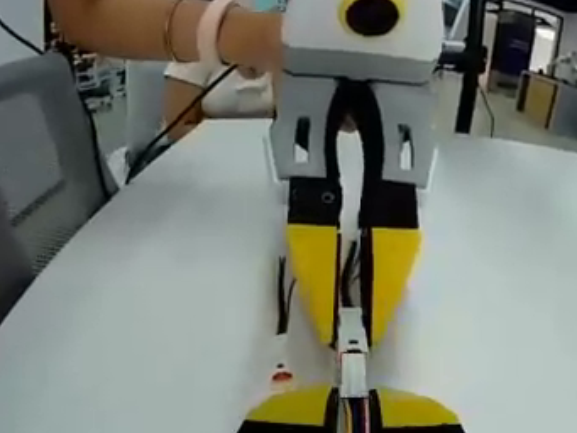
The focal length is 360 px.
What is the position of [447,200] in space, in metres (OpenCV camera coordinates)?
(0.156, -0.017, 0.327)

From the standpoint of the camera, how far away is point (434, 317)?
19.4cm

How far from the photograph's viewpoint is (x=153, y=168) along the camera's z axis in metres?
0.404

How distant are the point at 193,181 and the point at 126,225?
0.096 meters

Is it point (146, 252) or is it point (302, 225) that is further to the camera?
point (146, 252)

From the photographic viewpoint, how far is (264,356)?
176mm

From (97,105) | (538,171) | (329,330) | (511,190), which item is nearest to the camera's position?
(329,330)

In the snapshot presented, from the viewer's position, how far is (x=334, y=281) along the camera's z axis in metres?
0.138

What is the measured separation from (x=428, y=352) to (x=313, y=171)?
0.374 ft

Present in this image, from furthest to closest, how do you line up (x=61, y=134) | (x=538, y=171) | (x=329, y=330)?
1. (x=538, y=171)
2. (x=61, y=134)
3. (x=329, y=330)

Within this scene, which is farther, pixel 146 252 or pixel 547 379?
pixel 146 252

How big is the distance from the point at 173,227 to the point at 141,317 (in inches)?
4.03

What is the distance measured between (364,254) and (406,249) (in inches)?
0.75

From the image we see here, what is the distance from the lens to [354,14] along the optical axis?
0.423ft

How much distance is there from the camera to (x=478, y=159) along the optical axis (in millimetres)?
438

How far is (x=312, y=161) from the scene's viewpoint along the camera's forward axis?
0.511 feet

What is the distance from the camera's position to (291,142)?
0.525 ft

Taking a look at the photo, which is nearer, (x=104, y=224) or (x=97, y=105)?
(x=104, y=224)

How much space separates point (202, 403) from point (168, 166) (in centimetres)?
31.4

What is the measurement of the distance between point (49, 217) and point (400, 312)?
0.293 meters

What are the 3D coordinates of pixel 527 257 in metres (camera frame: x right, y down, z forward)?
(0.192, 0.033, 0.241)

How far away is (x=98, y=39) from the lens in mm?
295

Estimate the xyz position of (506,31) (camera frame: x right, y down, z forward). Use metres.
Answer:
(3.373, -3.093, 4.397)
